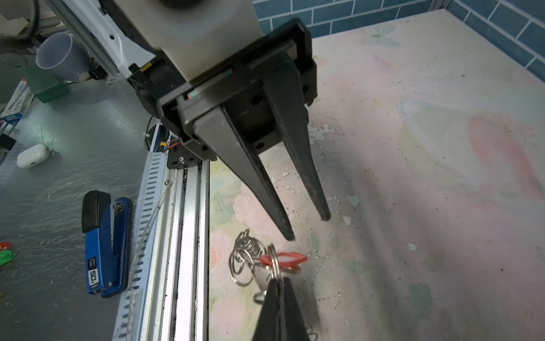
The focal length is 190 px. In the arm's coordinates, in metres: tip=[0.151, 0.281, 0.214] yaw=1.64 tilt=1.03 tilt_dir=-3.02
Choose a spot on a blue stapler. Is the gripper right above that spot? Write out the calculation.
Blue stapler: pixel (103, 214)
Going straight down, the gripper lands at: (289, 299)
Offset right in the image ≈ -0.297 m
Offset up in the image ≈ 0.108 m
Image right, in the arm's axes = (cos(yaw), sin(yaw)) = (cos(1.64), sin(1.64)) = (-0.069, 0.998)
Image up, in the arm's axes = (-sin(yaw), cos(yaw)) = (-0.998, -0.069)
Move = offset right * image right + offset up * image up = -0.297 * (-0.069, 0.998) + 0.108 * (-0.998, -0.069) = (-0.087, -0.304) m
Goal = tip + move = (0.151, 0.281) + (-0.087, -0.304) = (0.064, -0.023) m
Length of the move = sqrt((-0.087)^2 + (-0.304)^2) = 0.316 m
Lined up (within 0.02 m)? 0.316 >= 0.02, so no
